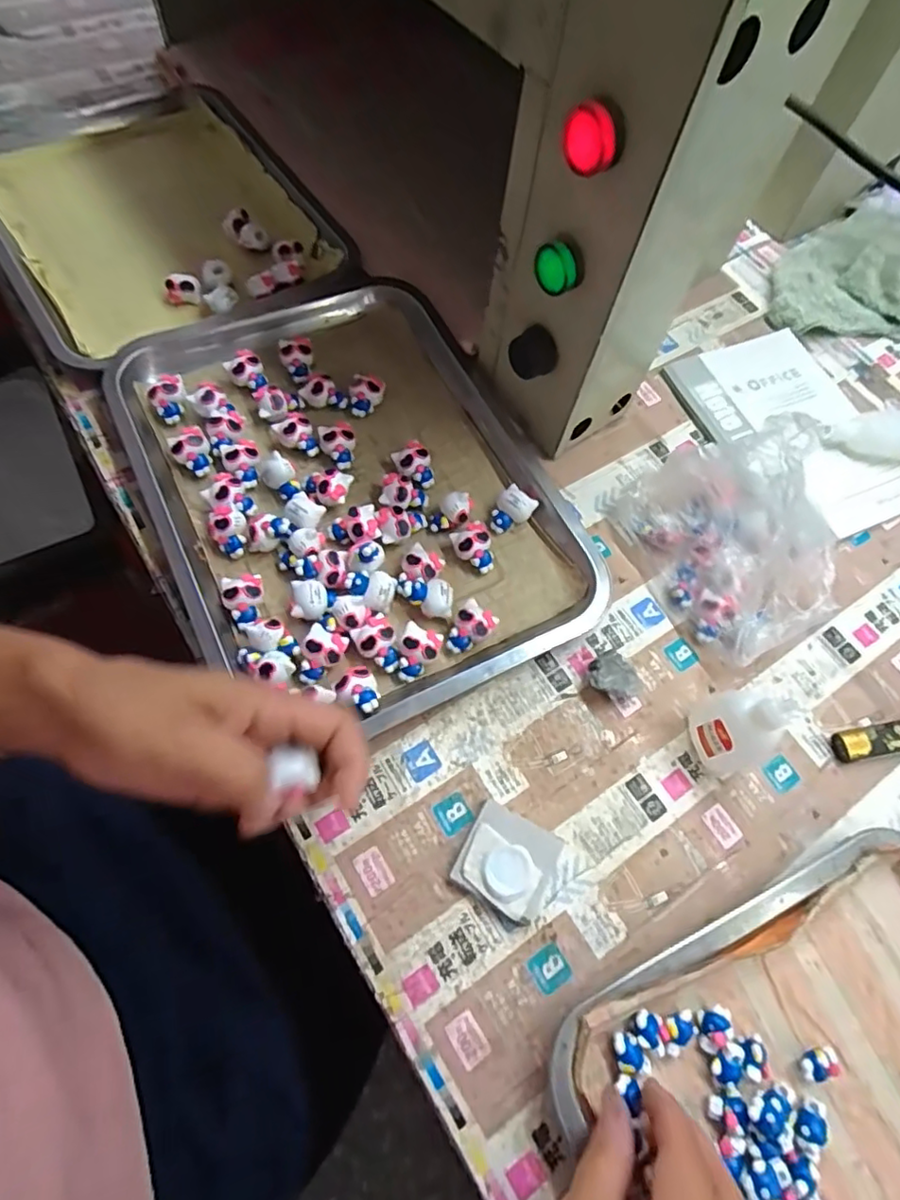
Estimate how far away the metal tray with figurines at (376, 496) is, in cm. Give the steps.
Opposite edges: (185, 329), (380, 737)
Actual size ≈ 33.7 cm
Size in pixels = sqrt((380 - 185)^2 + (737 - 329)^2) = 452 px
Focal length ≈ 600 px
Distance = focal length * actual size / size in pixels = 600 * 33.7 / 452 = 44.7 cm
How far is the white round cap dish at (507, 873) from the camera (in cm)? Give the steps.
Opposite edges: (494, 847), (522, 895)
Actual size ≈ 3.1 cm
Size in pixels = sqrt((522 - 494)^2 + (895 - 847)^2) = 56 px
Distance = focal length * actual size / size in pixels = 600 * 3.1 / 56 = 33.2 cm
